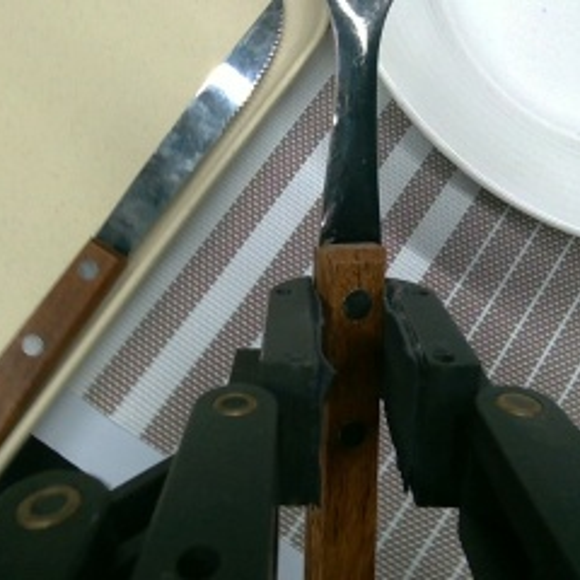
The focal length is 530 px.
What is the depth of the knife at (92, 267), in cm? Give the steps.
Real span ~ 1.4 cm
Opposite edges: (77, 256), (114, 284)
Apparent span = sqrt((114 - 77)**2 + (284 - 256)**2) = 46 px
Depth = focal length * real span / apparent span = 530 * 1.4 / 46 = 16.1 cm
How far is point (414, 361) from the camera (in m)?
0.077
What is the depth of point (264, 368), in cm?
7.5
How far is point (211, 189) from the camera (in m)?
0.179
